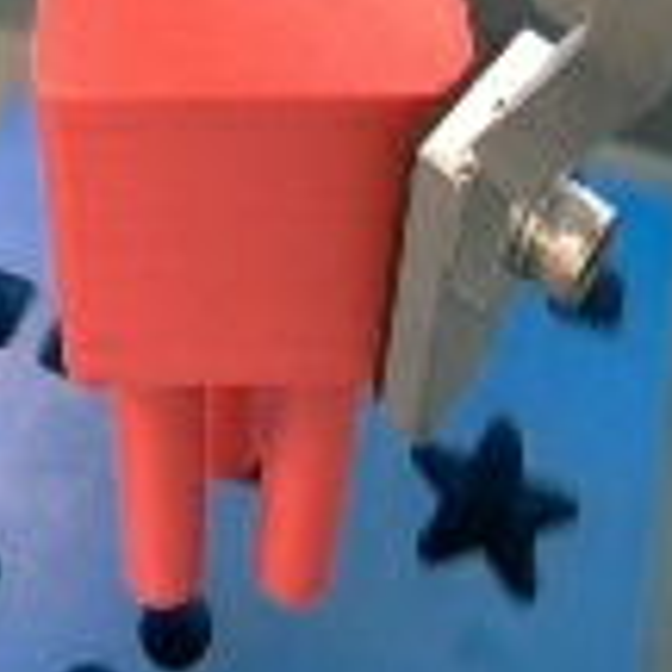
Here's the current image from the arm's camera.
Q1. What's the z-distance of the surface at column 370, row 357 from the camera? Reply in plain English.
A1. Along the camera's viewing axis, the surface at column 370, row 357 is 0.133 m out.

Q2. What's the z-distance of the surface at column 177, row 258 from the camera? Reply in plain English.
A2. Along the camera's viewing axis, the surface at column 177, row 258 is 0.120 m out.

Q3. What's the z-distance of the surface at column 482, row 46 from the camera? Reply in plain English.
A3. Along the camera's viewing axis, the surface at column 482, row 46 is 0.427 m out.

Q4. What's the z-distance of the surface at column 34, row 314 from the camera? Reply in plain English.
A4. Along the camera's viewing axis, the surface at column 34, row 314 is 0.287 m out.

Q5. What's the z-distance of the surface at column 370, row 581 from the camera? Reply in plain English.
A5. Along the camera's viewing axis, the surface at column 370, row 581 is 0.249 m out.

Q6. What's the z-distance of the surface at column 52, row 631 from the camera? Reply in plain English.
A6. Along the camera's viewing axis, the surface at column 52, row 631 is 0.233 m out.

